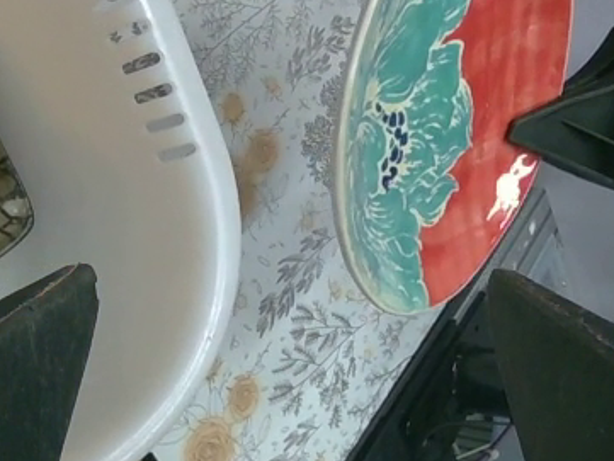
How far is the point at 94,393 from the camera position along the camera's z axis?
0.25 m

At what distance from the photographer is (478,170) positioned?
378mm

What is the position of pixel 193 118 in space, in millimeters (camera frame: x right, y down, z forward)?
(-42, -42, 245)

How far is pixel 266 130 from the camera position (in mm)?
482

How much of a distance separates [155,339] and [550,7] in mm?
272

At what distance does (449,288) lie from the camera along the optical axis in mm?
361

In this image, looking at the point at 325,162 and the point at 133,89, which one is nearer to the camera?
the point at 133,89

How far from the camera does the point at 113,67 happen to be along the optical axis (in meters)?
0.25

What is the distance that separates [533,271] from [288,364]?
42.1 cm

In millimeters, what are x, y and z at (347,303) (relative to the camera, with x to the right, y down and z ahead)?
(33, 58, 542)

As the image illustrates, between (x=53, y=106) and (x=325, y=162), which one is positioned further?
(x=325, y=162)

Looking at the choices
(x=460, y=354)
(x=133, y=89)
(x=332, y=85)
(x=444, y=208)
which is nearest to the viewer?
(x=133, y=89)

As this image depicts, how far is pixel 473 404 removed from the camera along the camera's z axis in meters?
0.63

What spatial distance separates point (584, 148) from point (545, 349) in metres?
0.32

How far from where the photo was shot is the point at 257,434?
464 millimetres

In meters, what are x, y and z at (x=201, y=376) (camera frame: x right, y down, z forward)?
(-0.038, 0.053, 0.245)

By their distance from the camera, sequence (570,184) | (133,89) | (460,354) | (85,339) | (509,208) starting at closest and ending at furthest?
(85,339) < (133,89) < (509,208) < (460,354) < (570,184)

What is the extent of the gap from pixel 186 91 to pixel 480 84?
17.7 centimetres

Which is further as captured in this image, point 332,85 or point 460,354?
point 460,354

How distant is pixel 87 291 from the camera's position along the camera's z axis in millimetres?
144

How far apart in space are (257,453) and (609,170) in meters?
0.29

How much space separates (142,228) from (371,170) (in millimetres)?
101

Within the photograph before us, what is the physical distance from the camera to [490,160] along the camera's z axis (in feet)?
1.26
